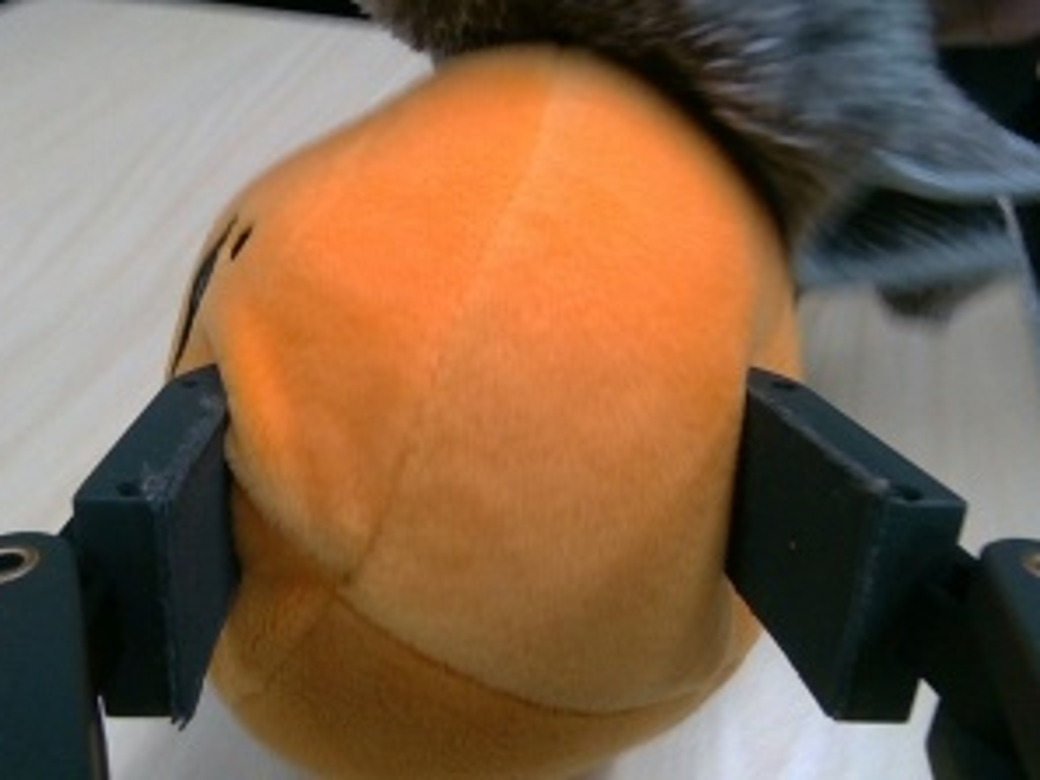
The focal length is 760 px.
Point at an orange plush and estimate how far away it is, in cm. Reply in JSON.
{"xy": [495, 306], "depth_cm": 7.7}
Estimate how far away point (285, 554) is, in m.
0.083
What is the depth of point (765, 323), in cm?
9.4
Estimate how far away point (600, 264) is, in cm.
8.0
